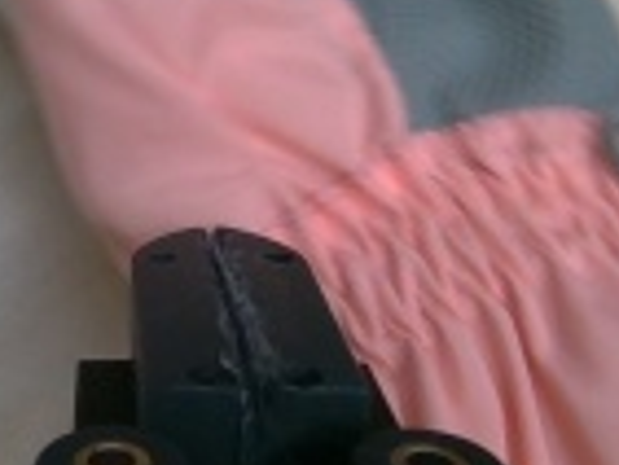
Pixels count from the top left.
Seen from the camera, pixel (335,458) lies at a depth of 0.082 meters.
The scene depth at pixel (392,318) is 0.134 meters.
The estimated depth of pixel (357,182) from the camera is 0.144 meters.
From the viewpoint of this photo, pixel (63,234) is 0.144 meters away.
